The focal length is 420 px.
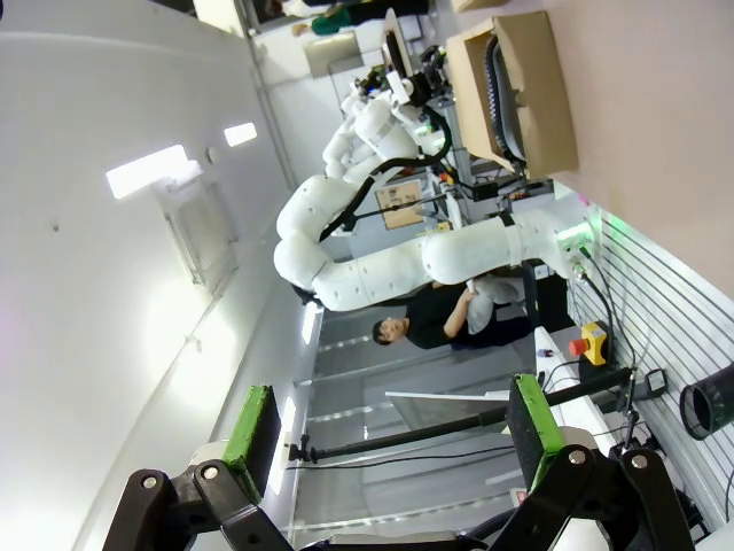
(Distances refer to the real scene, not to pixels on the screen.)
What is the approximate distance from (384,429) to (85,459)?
8.805ft

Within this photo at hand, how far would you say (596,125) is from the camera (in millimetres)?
461

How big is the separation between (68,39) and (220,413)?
261.1 centimetres

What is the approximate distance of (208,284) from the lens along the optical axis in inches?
115.43

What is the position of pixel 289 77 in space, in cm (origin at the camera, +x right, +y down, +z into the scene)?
(-114.5, -306.0, 561.7)

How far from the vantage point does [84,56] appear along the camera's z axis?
1.86m

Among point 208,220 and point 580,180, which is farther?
point 208,220

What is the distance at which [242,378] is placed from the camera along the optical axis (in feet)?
9.96

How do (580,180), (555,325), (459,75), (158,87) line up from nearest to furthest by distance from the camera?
(580,180)
(459,75)
(555,325)
(158,87)

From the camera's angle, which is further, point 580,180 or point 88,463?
point 88,463

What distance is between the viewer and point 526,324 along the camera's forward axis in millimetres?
3111

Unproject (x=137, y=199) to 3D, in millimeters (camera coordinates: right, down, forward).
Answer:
(-1419, -525, 2281)

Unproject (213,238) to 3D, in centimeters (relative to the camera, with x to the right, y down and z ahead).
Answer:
(-122.3, -36.8, 318.4)

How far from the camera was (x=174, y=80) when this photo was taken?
3.00 m

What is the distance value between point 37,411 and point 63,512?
0.42 metres

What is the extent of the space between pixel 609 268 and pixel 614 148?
44.1 centimetres

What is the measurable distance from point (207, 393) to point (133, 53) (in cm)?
250.6

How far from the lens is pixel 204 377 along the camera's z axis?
2.56 m

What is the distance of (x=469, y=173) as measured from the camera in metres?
2.33

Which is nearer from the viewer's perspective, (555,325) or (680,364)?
(680,364)

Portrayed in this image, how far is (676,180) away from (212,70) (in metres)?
4.56

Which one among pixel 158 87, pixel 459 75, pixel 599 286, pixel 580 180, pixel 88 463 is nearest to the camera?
pixel 580 180

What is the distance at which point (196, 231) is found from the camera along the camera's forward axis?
9.665 ft
